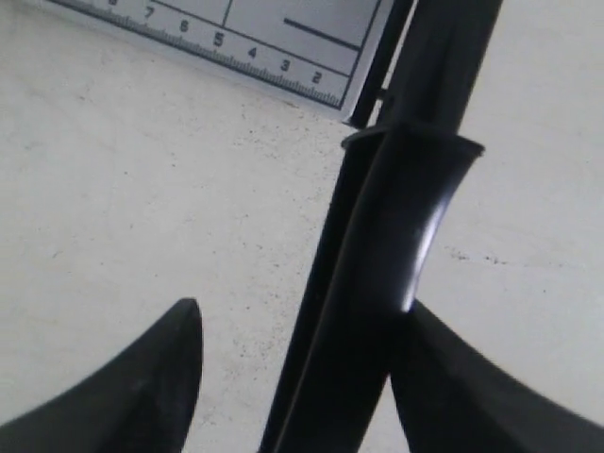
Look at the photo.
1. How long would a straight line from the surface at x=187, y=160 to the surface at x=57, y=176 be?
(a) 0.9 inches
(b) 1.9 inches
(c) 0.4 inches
b
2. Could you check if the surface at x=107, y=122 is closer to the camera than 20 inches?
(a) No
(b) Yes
b
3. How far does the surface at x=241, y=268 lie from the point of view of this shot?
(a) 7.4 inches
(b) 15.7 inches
a
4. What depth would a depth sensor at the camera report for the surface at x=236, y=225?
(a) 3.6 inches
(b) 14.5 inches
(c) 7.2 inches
c
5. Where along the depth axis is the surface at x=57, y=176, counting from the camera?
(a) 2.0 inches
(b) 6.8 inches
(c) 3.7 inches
b
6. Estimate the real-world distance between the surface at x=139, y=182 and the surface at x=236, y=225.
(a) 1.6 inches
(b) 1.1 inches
a
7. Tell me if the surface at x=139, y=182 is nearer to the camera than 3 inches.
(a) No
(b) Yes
a
